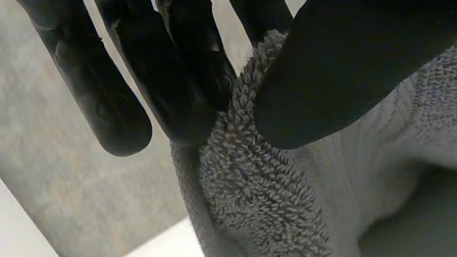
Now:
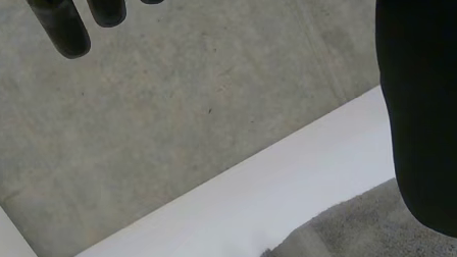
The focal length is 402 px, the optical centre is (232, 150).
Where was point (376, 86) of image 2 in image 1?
hidden
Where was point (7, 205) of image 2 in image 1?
[37, 218]
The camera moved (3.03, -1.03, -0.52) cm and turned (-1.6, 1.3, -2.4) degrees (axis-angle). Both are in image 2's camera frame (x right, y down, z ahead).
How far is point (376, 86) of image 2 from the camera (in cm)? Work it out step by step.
In image 1: hidden, so can't triangulate
Depth by eye ≈ 68.5 cm
